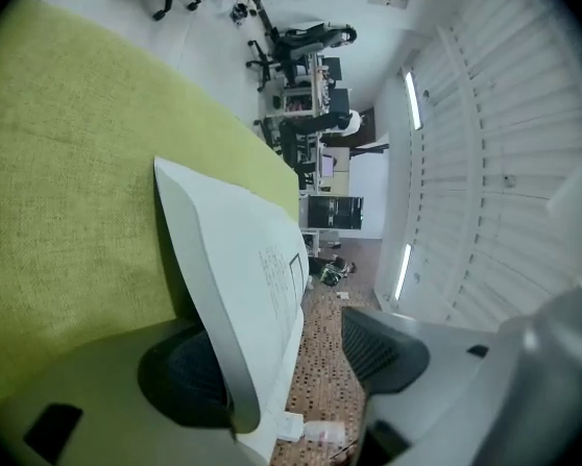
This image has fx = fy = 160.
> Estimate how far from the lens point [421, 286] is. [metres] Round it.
2.48 metres
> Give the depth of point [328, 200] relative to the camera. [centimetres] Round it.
838 centimetres
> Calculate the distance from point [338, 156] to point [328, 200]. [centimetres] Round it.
327 centimetres
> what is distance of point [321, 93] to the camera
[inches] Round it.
77 inches
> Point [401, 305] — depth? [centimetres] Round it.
312 centimetres
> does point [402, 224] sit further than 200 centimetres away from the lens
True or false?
true
